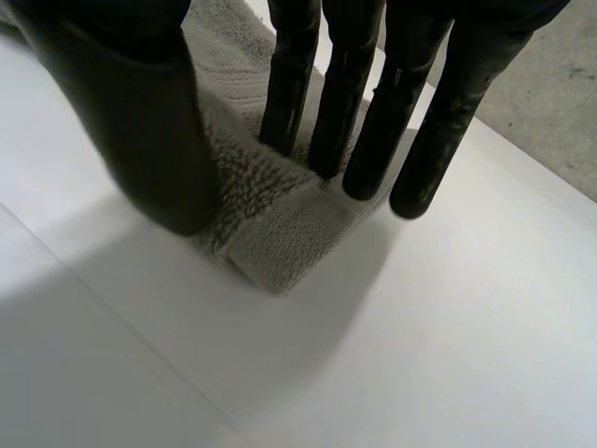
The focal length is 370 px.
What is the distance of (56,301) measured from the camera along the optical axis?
0.094 metres

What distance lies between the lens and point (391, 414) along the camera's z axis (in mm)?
122

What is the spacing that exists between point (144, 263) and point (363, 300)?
0.275 ft

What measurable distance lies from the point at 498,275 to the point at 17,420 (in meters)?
0.221

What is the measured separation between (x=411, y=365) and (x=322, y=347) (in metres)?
0.040

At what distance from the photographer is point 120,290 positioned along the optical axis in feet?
0.334

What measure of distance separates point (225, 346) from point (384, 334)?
2.56 inches

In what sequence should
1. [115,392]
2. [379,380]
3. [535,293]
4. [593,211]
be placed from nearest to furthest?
[115,392] → [379,380] → [535,293] → [593,211]

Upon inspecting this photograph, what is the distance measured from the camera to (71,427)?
0.080 metres

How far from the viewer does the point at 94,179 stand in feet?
0.399

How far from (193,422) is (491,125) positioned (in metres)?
0.551

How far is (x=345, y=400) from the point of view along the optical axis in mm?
116

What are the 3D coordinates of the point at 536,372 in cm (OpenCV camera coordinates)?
(11.4, 7.2, 17.1)

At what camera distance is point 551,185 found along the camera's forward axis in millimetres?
441

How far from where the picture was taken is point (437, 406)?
133 millimetres

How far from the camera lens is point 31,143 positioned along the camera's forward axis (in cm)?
12.0

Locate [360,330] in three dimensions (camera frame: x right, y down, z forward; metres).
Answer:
(0.024, 0.041, 0.136)

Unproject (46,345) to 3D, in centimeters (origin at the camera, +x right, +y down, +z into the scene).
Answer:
(-5.9, 3.0, 8.7)

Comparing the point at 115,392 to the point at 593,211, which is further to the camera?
the point at 593,211

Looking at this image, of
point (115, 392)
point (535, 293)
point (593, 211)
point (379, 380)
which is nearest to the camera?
point (115, 392)

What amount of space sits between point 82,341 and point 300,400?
0.062 metres

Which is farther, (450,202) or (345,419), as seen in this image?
(450,202)

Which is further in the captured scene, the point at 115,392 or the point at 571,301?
the point at 571,301
